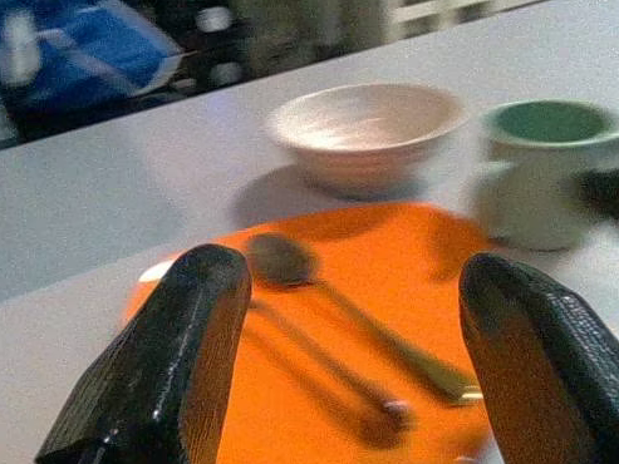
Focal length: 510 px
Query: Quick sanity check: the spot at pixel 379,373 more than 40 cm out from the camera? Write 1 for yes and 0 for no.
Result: 0
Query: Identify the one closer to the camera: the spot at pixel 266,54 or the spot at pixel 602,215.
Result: the spot at pixel 602,215
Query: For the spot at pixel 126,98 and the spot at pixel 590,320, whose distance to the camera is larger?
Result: the spot at pixel 126,98
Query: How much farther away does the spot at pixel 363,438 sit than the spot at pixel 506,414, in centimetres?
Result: approx. 14.3 cm
